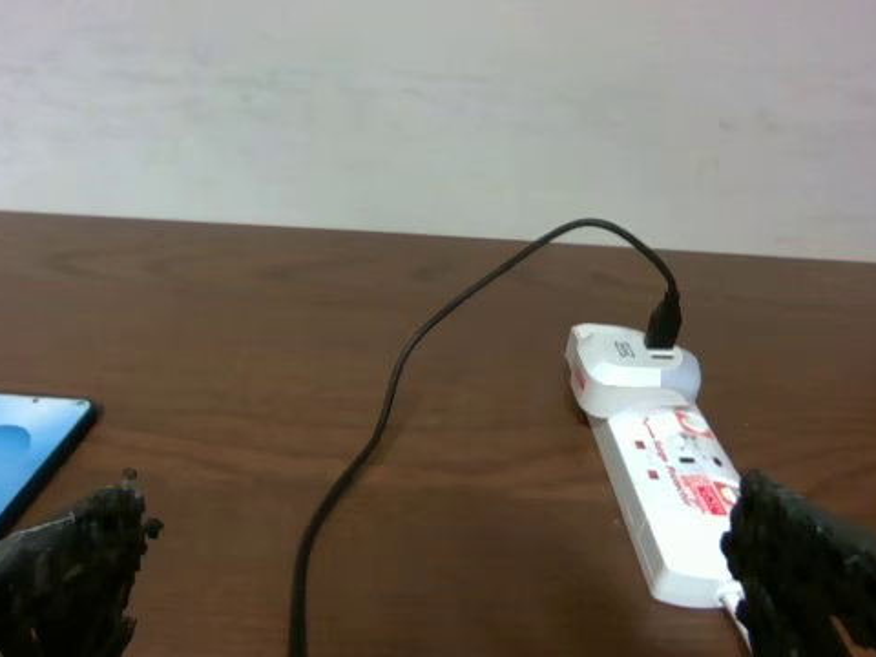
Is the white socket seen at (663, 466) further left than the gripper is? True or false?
false
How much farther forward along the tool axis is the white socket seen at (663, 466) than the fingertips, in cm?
17.6
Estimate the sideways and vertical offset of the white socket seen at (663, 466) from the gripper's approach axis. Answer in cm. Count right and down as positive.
[12.4, 12.1]
